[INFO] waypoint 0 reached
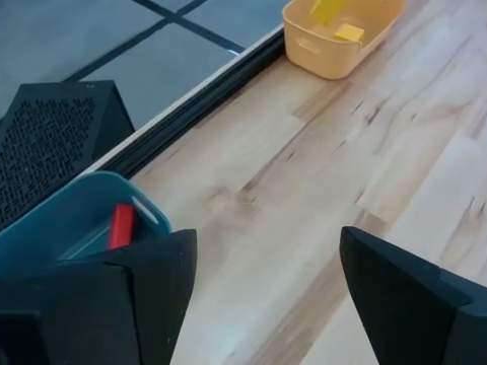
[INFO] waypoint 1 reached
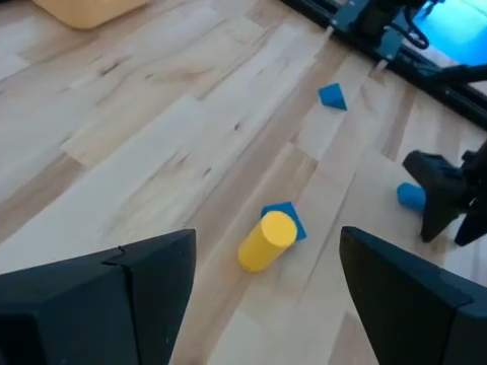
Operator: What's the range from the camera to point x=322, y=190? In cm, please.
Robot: 37 centimetres.
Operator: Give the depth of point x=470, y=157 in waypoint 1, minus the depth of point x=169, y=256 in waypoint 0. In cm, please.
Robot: 27 centimetres.
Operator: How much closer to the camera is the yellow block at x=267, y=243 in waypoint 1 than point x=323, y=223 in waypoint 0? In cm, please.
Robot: 5 centimetres.
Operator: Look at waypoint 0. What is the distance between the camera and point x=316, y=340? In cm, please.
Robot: 25 centimetres.
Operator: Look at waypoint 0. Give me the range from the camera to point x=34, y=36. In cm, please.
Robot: 196 centimetres.
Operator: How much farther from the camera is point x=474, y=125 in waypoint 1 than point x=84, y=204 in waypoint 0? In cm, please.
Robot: 30 centimetres.
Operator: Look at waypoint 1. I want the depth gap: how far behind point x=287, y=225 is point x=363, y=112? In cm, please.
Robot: 22 centimetres.
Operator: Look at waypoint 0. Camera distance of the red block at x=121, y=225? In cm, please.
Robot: 27 centimetres.
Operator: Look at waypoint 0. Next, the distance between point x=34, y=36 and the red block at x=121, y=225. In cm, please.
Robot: 225 centimetres.
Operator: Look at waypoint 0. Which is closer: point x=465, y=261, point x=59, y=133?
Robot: Point x=465, y=261.
